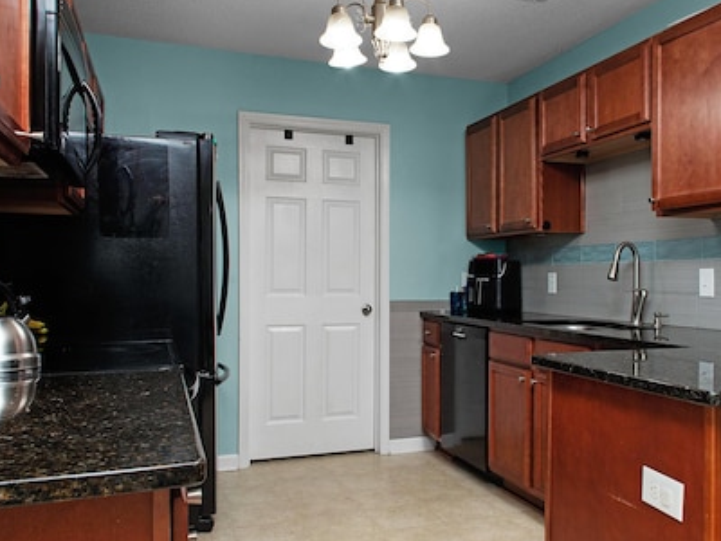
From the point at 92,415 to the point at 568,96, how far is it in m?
2.86

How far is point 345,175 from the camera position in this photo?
4384mm

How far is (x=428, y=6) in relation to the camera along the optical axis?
3.33 meters

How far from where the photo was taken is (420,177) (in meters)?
4.46

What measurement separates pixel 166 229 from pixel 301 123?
1575mm

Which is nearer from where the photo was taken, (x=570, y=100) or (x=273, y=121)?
(x=570, y=100)

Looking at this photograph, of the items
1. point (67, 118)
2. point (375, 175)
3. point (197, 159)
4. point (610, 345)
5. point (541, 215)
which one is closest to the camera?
point (67, 118)

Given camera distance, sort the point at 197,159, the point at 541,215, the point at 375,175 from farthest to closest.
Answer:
the point at 375,175 > the point at 541,215 > the point at 197,159

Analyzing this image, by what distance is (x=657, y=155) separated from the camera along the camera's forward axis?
268 cm

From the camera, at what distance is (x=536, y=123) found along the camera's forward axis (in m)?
3.65

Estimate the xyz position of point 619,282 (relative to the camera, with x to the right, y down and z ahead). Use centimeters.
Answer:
(138, 6, 345)

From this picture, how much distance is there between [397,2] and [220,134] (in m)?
1.97

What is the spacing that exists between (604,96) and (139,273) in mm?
2202

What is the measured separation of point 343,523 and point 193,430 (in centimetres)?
222

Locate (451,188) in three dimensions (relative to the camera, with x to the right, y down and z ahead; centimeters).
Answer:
(62, -55, 451)

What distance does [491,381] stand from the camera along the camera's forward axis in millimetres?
3494

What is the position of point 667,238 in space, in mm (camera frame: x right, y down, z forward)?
(1488, -154, 3128)

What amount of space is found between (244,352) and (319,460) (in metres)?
0.84

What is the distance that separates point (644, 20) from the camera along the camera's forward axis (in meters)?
3.29

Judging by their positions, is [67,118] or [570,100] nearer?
[67,118]

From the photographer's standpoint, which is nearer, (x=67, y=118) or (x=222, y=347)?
(x=67, y=118)

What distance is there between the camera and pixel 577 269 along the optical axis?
3806 mm

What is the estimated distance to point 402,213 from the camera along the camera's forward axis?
14.5 ft
